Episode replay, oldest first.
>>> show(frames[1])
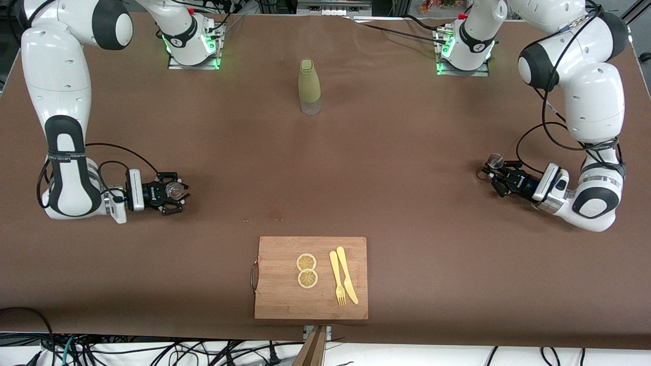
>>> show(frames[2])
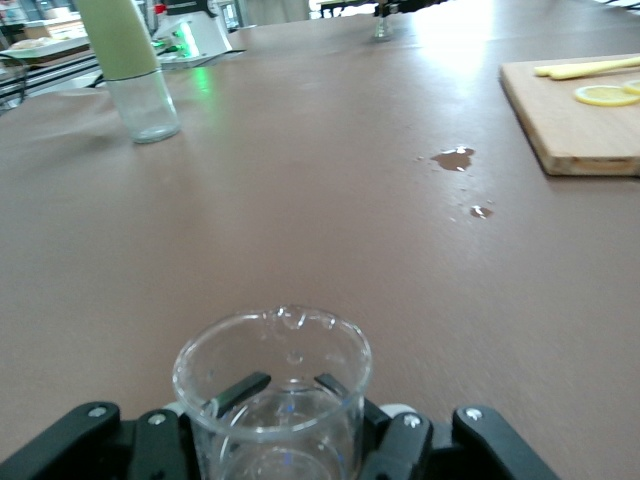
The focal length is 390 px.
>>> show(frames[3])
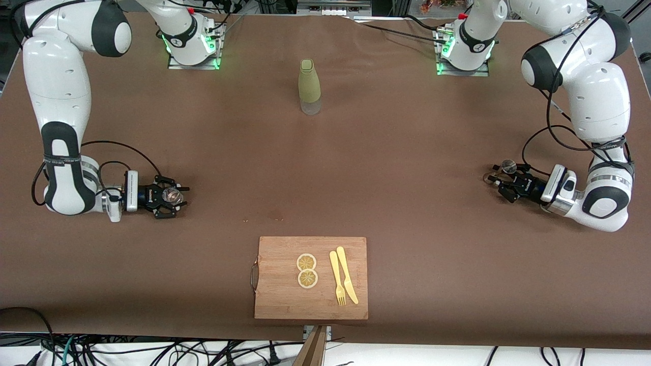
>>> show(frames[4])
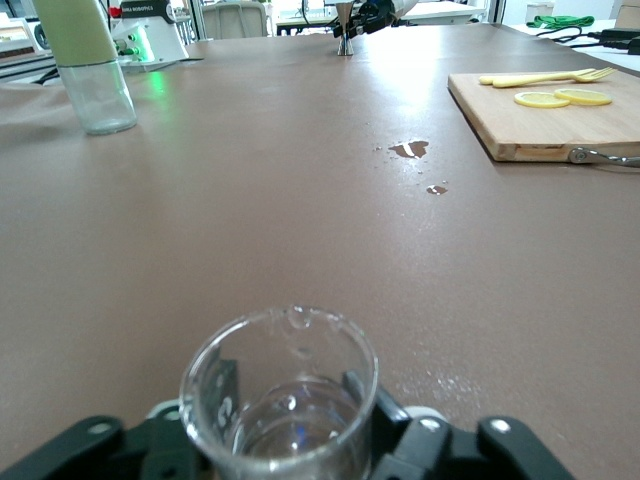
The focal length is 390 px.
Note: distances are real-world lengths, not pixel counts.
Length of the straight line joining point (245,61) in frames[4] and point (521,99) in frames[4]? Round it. 30 inches
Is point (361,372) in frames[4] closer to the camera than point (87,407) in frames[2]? no
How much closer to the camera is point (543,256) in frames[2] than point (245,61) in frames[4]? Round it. 29 inches
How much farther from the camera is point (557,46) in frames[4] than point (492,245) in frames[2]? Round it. 25 inches
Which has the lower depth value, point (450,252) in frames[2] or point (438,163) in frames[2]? point (450,252) in frames[2]
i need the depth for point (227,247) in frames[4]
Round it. 10 inches
